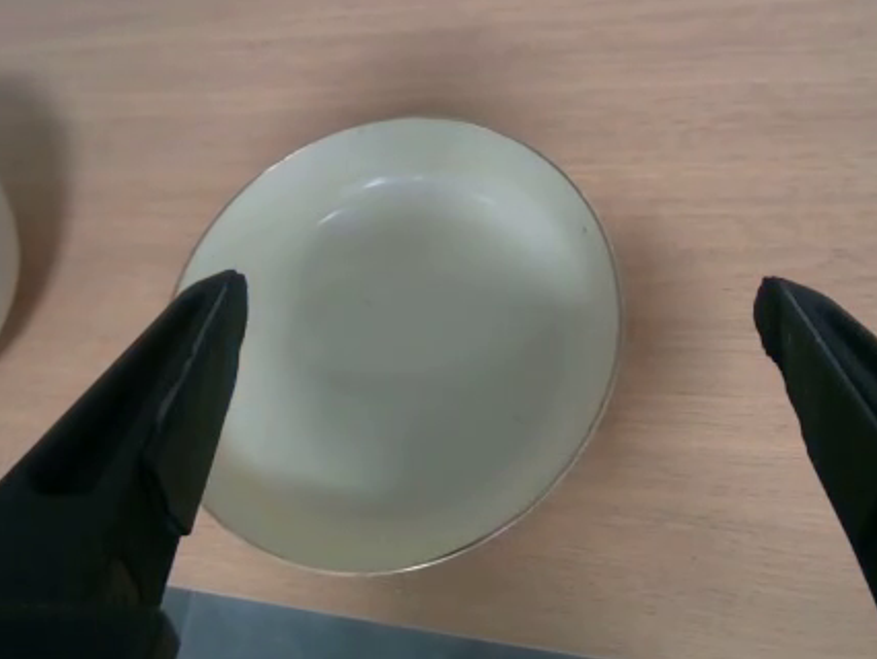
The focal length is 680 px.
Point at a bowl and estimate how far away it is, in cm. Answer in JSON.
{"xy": [414, 244], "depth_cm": 22.5}
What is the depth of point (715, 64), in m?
0.23
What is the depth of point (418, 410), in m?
0.20
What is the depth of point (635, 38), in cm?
24.2
